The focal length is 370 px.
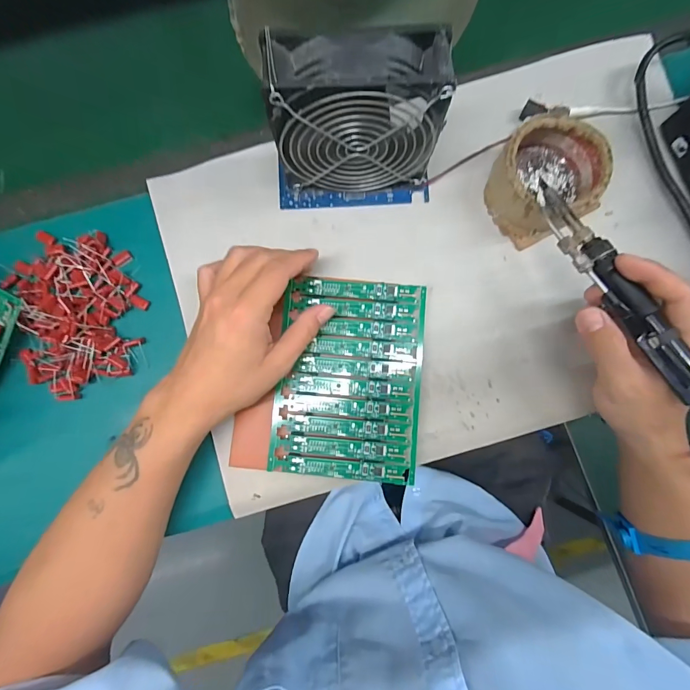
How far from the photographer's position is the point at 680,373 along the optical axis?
0.238 meters

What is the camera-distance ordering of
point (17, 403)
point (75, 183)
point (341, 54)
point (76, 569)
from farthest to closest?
point (75, 183)
point (17, 403)
point (76, 569)
point (341, 54)

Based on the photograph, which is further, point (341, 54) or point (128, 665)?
point (128, 665)

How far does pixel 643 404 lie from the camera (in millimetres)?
250

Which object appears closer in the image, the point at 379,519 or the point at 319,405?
the point at 319,405

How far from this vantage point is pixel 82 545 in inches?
10.01

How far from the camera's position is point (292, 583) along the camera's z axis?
45.3cm

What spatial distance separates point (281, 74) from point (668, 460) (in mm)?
380

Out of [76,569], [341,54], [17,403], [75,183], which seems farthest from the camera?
[75,183]

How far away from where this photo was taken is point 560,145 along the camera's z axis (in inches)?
12.86

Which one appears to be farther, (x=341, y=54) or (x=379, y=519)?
(x=379, y=519)

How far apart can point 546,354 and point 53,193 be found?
51.7 centimetres

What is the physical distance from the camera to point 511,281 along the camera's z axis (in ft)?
1.089

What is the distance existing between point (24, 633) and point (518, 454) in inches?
20.02

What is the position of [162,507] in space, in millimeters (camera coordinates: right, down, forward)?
(-141, 126, 285)

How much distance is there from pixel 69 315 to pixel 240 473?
0.645 ft

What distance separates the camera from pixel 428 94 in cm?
23.2

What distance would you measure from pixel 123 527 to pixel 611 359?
357mm

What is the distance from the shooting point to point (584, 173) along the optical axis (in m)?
0.327

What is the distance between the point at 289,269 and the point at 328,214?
0.302ft

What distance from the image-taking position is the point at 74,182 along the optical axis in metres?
0.410

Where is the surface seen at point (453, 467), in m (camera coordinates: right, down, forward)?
(0.144, 0.162, 0.489)

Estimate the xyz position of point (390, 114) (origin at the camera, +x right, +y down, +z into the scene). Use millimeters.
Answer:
(30, -153, 245)
